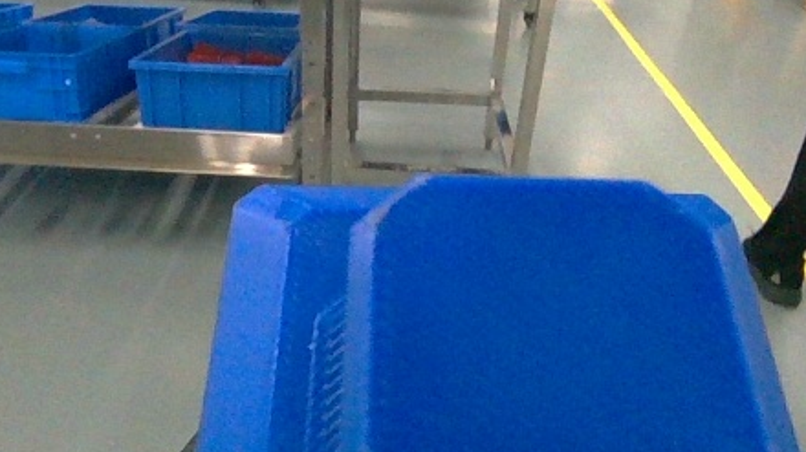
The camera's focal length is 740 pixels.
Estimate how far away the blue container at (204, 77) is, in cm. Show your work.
True span ≈ 35.7 cm
Endpoints: (135, 74), (296, 82)
Span in pixels = √((296 − 135)² + (82 − 74)²) = 161 px
Depth = focal length × true span / span in pixels = 740 × 35.7 / 161 = 164.1 cm
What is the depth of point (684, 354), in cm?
6.2
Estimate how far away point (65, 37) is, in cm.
204.6
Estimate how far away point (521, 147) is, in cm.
189.3
